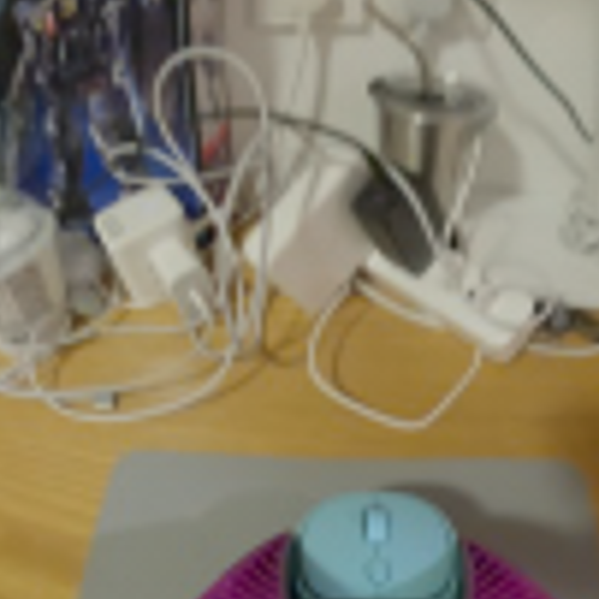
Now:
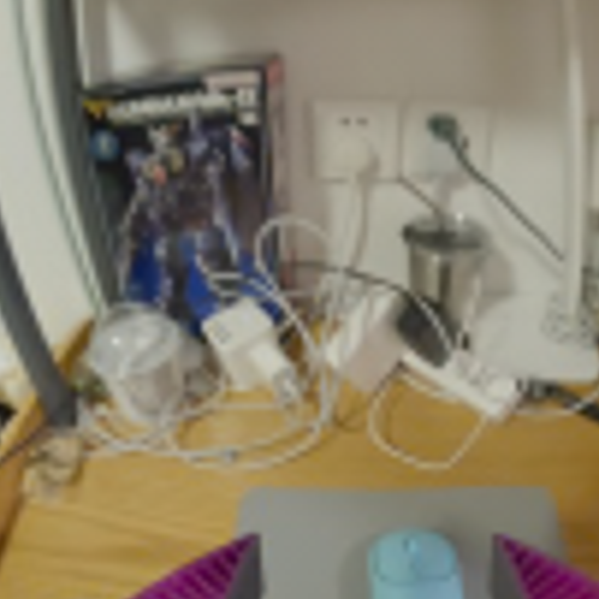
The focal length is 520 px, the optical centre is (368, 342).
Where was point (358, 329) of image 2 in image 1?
[295, 211]
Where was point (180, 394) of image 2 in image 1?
[58, 313]
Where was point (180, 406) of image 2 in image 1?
[55, 329]
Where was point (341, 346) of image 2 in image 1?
[266, 236]
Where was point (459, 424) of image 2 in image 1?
[445, 360]
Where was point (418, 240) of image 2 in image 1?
[392, 96]
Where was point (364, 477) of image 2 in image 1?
[298, 437]
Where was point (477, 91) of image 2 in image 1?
out of view
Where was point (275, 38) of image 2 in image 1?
out of view
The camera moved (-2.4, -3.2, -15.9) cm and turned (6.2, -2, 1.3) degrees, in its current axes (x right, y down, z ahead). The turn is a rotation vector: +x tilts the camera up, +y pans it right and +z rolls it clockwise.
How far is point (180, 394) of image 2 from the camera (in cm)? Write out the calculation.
Same point in image 1: (58, 313)
Lens distortion: too large to triangulate
Depth ≈ 48.9 cm
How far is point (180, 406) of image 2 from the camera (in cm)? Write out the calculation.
Same point in image 1: (55, 329)
Lens distortion: too large to triangulate
Depth ≈ 48.9 cm
